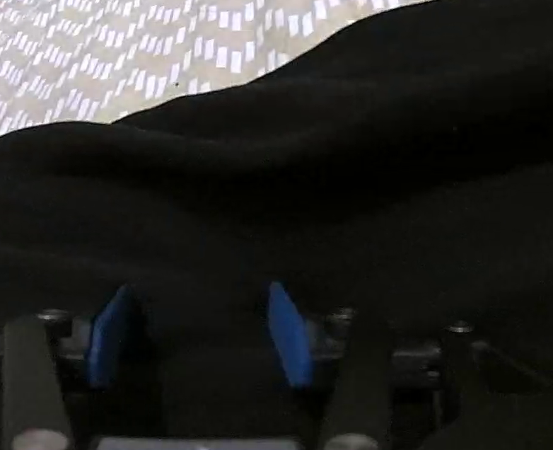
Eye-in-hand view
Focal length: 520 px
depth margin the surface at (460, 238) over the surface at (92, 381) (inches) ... 1.6
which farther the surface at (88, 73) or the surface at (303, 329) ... surface at (88, 73)
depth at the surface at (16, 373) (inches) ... 2.8
